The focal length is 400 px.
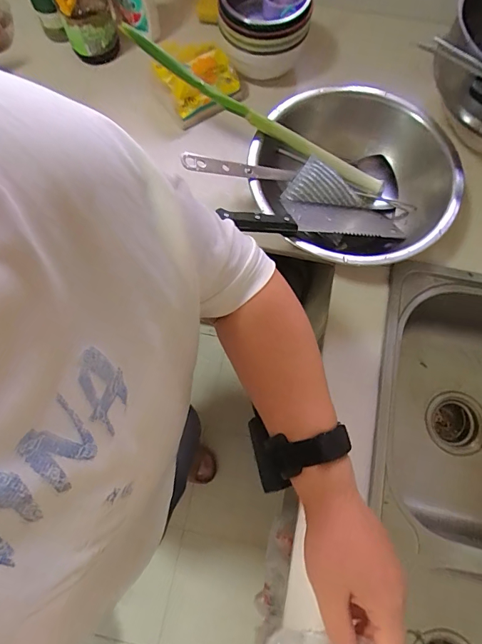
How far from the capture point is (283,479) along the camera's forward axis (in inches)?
13.37

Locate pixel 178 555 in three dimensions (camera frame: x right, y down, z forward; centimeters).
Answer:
(-19.0, 71.0, 121.5)

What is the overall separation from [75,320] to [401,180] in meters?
0.58

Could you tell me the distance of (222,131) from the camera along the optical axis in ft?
2.44

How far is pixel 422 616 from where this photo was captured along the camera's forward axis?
2.031ft

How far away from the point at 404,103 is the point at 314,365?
490mm

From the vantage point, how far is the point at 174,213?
262 mm

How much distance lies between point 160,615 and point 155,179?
1.33m

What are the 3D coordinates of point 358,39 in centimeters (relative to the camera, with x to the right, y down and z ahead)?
(23.7, -57.0, 80.5)

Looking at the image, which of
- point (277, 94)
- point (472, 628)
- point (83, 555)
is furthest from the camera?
point (277, 94)

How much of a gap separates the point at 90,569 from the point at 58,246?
0.657 ft

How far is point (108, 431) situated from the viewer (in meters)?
0.24

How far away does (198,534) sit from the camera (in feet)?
4.02

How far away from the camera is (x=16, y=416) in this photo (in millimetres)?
201

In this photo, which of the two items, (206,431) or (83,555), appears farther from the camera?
(206,431)

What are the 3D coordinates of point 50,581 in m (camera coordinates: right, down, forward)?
(-0.106, 0.144, 0.222)

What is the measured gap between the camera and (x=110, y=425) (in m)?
0.24

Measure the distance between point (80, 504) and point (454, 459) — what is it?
2.213 ft

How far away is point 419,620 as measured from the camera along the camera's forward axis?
2.032 ft

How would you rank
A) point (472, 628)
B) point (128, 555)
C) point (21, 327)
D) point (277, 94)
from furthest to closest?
point (277, 94) → point (472, 628) → point (128, 555) → point (21, 327)

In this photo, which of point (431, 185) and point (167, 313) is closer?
point (167, 313)

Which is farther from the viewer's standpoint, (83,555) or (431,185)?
(431,185)

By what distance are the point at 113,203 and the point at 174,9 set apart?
0.87 m
